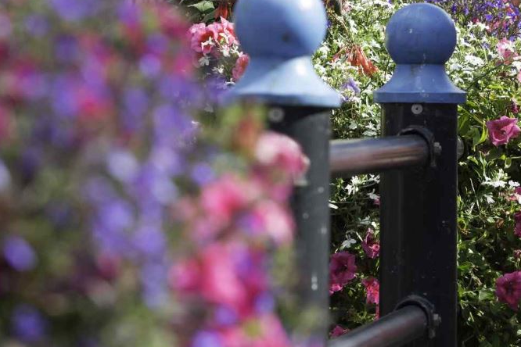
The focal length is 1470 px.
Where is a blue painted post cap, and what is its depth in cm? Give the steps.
Position in the image: (420, 57)
Endpoints: (419, 102), (422, 4)
Size in pixels = sqrt((422 - 419)^2 + (102 - 4)^2) = 98 px
Physical size: about 12.4 cm
Depth = focal length * physical size / size in pixels = 1470 * 12.4 / 98 = 186.0 cm
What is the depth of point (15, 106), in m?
0.937
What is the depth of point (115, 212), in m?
0.915
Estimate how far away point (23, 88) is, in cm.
93.3
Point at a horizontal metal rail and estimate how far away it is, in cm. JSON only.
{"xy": [376, 339], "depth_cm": 155.5}
